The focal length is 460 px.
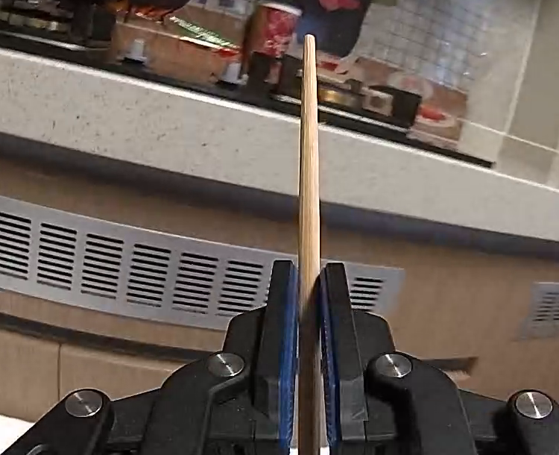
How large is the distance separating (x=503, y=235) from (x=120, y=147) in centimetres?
36.5

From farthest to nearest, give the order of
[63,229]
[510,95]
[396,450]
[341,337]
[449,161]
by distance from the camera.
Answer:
[510,95], [449,161], [63,229], [341,337], [396,450]

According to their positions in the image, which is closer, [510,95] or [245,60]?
[245,60]

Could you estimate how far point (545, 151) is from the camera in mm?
911

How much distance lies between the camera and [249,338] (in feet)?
0.31

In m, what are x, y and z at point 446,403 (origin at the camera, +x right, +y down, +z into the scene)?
(0.027, 0.031, 0.071)

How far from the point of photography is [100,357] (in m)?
0.37

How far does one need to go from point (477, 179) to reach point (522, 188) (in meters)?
0.06

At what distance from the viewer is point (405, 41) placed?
901mm

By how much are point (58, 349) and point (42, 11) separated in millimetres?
381

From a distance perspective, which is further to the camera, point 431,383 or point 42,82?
point 42,82

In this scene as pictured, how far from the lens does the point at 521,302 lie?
47.2 centimetres

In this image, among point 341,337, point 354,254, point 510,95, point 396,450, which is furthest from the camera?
point 510,95

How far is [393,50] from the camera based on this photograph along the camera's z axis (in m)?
0.90

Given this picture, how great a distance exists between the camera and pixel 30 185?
304 millimetres

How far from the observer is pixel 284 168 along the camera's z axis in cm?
31.9

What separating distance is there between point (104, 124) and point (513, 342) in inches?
19.57

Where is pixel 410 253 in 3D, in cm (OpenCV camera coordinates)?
(11.7, 2.5, 40.3)

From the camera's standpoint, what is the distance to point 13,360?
1.158 ft

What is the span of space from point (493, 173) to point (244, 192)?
213 mm

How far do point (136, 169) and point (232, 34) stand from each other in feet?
1.96

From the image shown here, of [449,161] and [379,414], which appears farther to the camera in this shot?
[449,161]

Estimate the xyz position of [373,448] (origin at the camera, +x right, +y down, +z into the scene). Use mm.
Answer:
(15, 39, 71)
